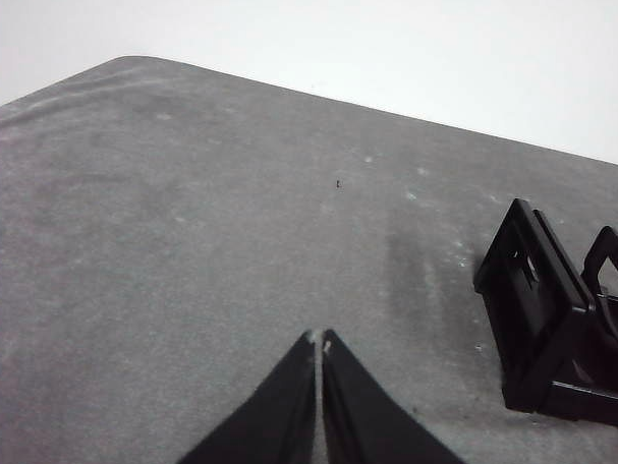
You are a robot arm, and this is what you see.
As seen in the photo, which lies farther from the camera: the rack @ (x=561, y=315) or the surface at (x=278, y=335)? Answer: The surface at (x=278, y=335), it's more distant.
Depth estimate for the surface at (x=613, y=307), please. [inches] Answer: 13.6 inches, roughly.
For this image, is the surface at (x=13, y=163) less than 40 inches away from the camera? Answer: yes
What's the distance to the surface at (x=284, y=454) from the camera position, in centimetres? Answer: Approximately 7.6 centimetres.
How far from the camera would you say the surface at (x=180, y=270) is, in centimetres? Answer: The camera is 31.6 centimetres from the surface at (x=180, y=270).
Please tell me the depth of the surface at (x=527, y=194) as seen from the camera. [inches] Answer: 21.1 inches or so.
